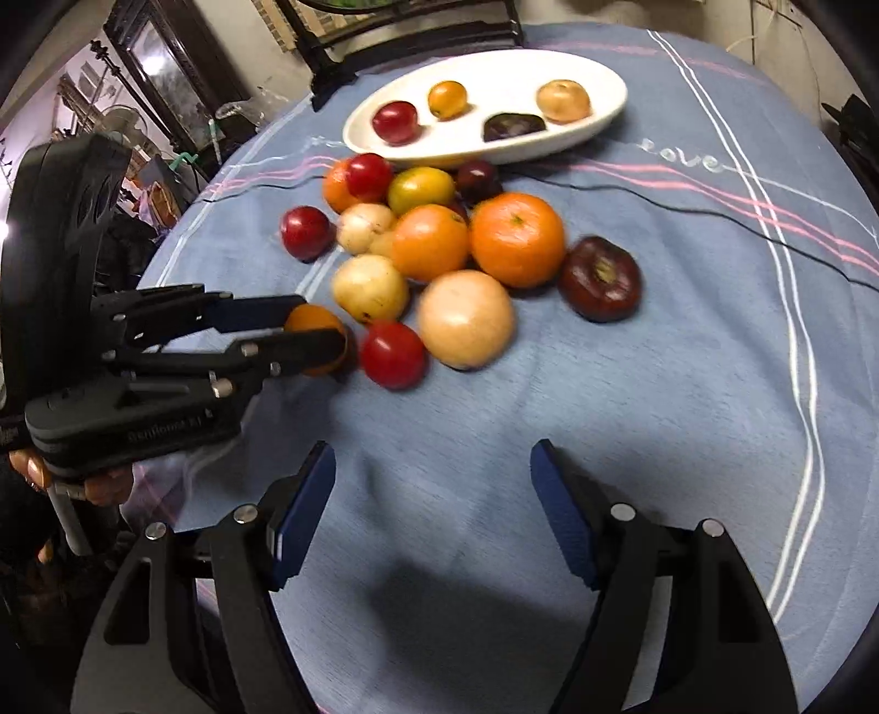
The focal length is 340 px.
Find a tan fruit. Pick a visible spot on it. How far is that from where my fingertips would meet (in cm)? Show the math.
Where the fingertips would meet: pixel (438, 451), depth ≈ 12.9 cm
Tan fruit: pixel (465, 311), depth ≈ 13.6 cm
Forward = object depth - fingertip depth = 13.6 - 12.9 = 0.7 cm
Right of the fingertips ≈ 1.1 cm
Down from the fingertips ≈ -5.6 cm
Straight-line distance = sqrt(forward^2 + right^2 + down^2) = sqrt(0.7^2 + 1.1^2 + (-5.6)^2) = 5.7 cm
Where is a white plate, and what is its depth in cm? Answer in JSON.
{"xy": [501, 80], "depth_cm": 26.5}
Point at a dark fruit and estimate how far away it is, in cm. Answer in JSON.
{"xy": [599, 283], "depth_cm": 13.4}
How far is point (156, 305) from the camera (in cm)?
12.1
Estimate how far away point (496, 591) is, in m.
0.105
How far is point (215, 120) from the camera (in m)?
1.019
